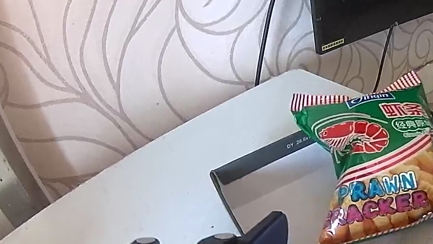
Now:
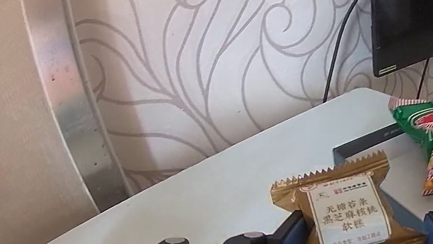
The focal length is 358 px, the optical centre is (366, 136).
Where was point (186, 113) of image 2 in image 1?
[97, 111]
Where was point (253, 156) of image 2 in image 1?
[148, 167]
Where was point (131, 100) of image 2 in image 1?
[37, 103]
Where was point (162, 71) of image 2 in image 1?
[65, 67]
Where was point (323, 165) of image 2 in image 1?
hidden
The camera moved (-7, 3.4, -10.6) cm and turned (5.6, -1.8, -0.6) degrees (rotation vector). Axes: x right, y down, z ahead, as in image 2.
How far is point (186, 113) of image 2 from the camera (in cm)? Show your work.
Same point in image 1: (97, 111)
Lens distortion: too large to triangulate
Depth by eye ≈ 49.0 cm
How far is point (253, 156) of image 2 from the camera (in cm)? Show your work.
Same point in image 1: (148, 167)
Lens distortion: too large to triangulate
Depth by eye ≈ 41.3 cm
